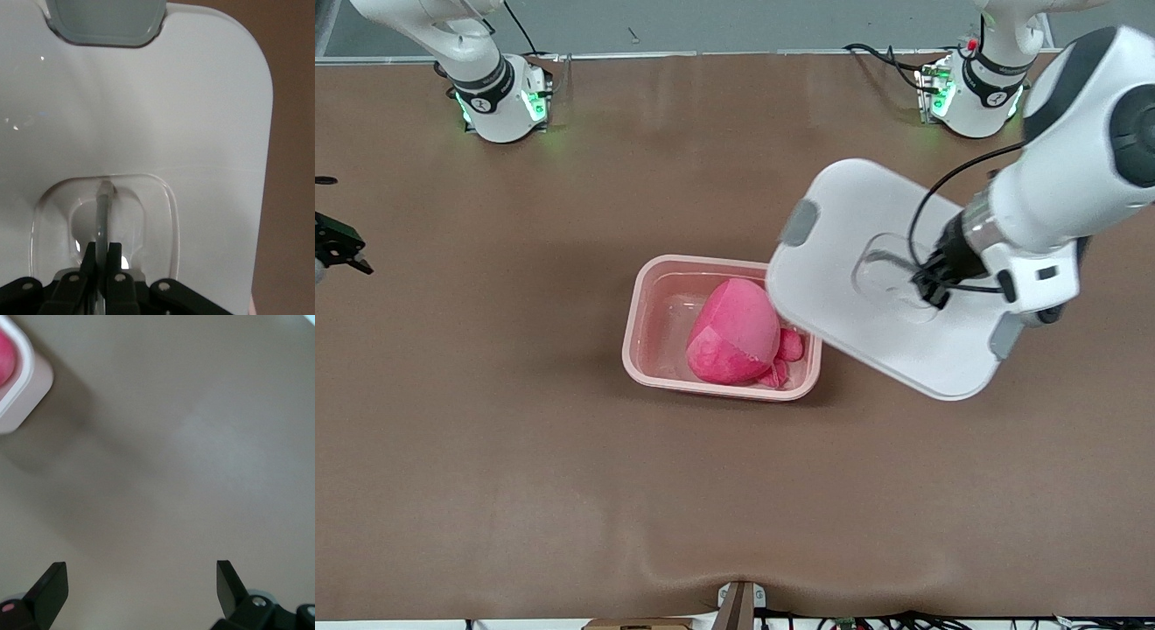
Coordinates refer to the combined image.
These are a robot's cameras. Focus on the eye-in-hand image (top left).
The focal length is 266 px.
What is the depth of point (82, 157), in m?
0.209
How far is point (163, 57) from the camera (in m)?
0.196
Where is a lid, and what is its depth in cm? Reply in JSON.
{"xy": [173, 123], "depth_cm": 21.6}
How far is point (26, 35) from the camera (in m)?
0.175
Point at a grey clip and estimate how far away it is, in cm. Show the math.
Pixel: (105, 20)
Edges: (47, 24), (161, 24)
Apparent span = 161 - 47 = 114 px
Physical span: about 7.8 cm
Depth = focal length * physical span / apparent span = 266 * 7.8 / 114 = 18.2 cm
